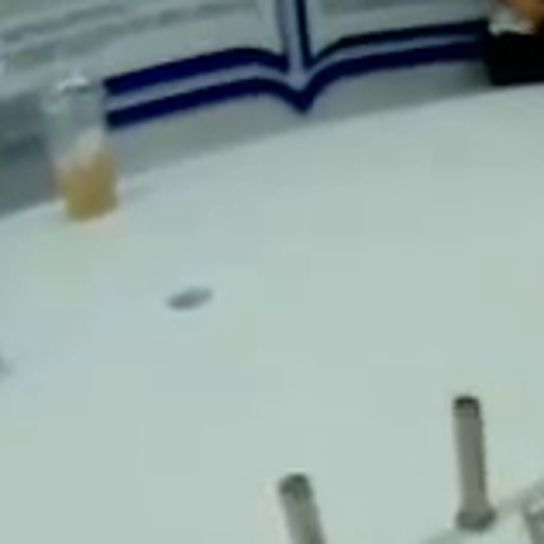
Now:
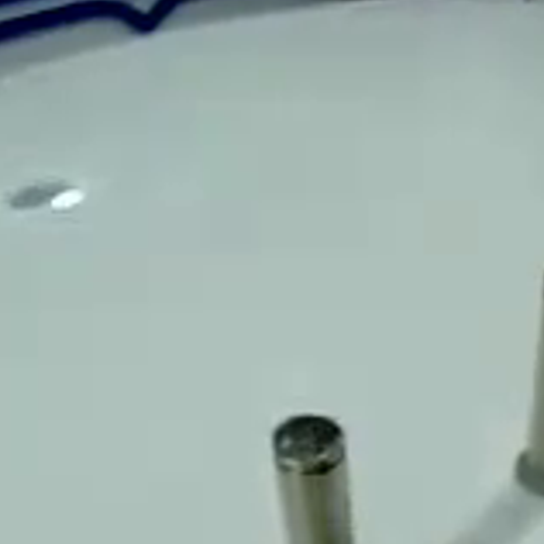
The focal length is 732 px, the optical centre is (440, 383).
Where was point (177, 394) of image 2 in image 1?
[270, 456]
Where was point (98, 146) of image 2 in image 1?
[240, 255]
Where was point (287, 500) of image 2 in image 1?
[289, 521]
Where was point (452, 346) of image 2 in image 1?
[451, 433]
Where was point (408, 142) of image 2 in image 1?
[477, 261]
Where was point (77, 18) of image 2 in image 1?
[236, 95]
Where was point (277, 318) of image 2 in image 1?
[343, 409]
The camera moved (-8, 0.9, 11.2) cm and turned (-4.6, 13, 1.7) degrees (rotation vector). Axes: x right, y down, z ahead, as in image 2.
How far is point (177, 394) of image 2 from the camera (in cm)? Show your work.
Same point in image 1: (270, 456)
Lens distortion: too large to triangulate
Estimated depth: about 21.6 cm
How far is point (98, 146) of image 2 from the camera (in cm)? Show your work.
Same point in image 1: (240, 255)
Lens distortion: too large to triangulate
Estimated depth: about 44.2 cm
